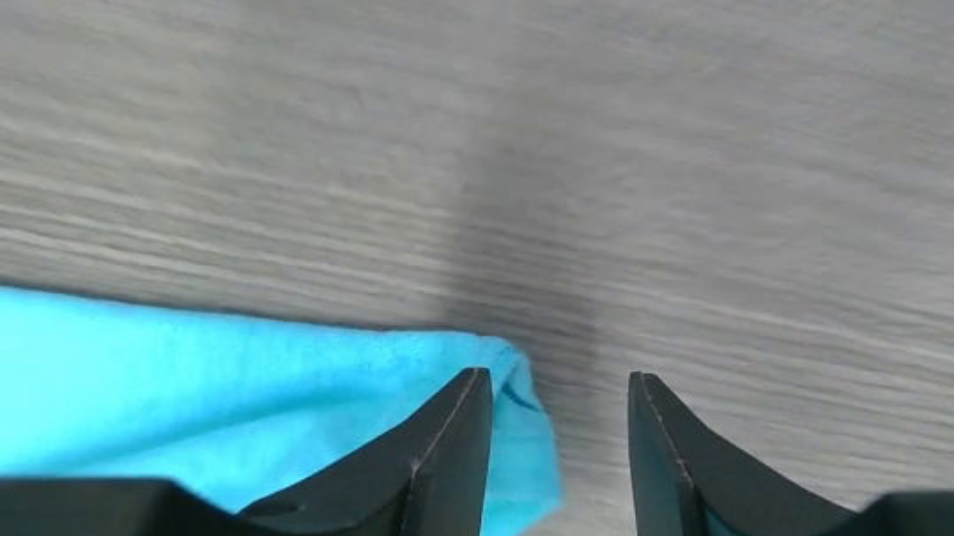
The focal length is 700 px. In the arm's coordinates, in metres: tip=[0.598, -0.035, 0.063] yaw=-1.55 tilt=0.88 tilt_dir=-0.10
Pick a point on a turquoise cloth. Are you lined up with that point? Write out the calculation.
Turquoise cloth: pixel (230, 405)
Going straight down, the gripper lands at: (538, 373)
Offset right in the picture ≈ -0.077 m
Offset up in the picture ≈ -0.007 m
Picture right, in the arm's axes = (cos(yaw), sin(yaw)) = (cos(-1.55), sin(-1.55)) = (0.021, -1.000)
Picture up, in the arm's axes = (-sin(yaw), cos(yaw)) = (1.000, 0.021)
Move = offset right × picture right + offset up × picture up = -0.077 × (0.021, -1.000) + (-0.007) × (1.000, 0.021) = (-0.009, 0.077) m
Goal = tip + move = (0.598, -0.035) + (-0.009, 0.077) = (0.589, 0.042) m
Length of the move = √((-0.009)² + 0.077²) = 0.078 m
Lined up (within 0.02 m)? 0.078 ≥ 0.02, so no
